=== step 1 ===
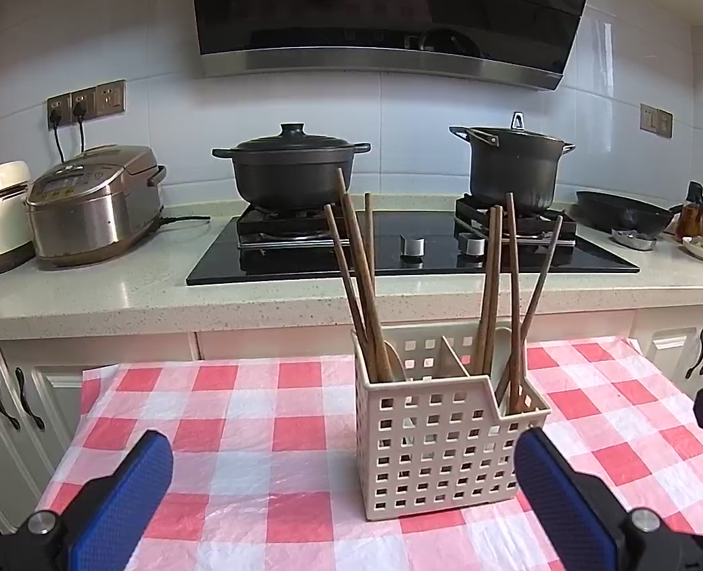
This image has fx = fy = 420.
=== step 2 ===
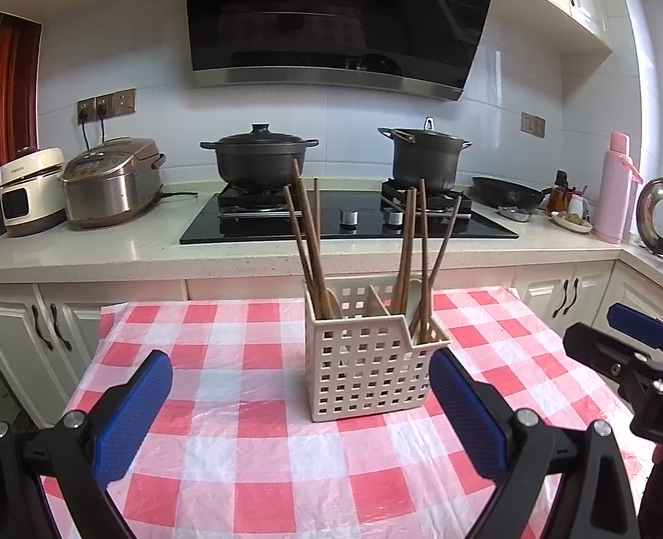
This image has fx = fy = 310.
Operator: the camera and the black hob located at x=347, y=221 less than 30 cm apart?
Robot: No
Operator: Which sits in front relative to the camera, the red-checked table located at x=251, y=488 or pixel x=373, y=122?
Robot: The red-checked table located at x=251, y=488
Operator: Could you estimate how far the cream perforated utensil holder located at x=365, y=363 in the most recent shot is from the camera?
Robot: 29.6 cm
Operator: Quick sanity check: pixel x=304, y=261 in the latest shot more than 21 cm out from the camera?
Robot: Yes
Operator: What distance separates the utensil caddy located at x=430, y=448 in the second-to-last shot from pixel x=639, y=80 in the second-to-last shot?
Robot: 142.5 cm
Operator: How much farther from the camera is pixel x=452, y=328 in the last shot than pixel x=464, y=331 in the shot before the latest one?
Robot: 17.0 cm
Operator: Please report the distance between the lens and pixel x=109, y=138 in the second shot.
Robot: 84.0 cm
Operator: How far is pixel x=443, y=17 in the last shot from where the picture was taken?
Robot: 68.0 cm
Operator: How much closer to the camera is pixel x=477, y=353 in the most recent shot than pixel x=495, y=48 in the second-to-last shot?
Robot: 41.4 cm
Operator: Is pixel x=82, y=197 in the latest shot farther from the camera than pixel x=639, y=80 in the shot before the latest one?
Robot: No
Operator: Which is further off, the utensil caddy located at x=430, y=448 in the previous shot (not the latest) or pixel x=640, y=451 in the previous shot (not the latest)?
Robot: Pixel x=640, y=451 in the previous shot (not the latest)
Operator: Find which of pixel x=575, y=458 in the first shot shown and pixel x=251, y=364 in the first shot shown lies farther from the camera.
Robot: Pixel x=251, y=364 in the first shot shown
